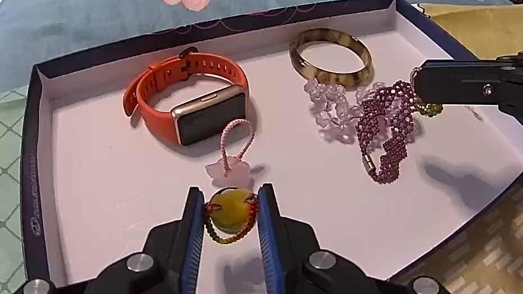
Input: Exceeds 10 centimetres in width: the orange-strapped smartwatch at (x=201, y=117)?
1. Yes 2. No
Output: 2
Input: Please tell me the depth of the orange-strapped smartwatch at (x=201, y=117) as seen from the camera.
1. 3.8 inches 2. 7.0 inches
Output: 2
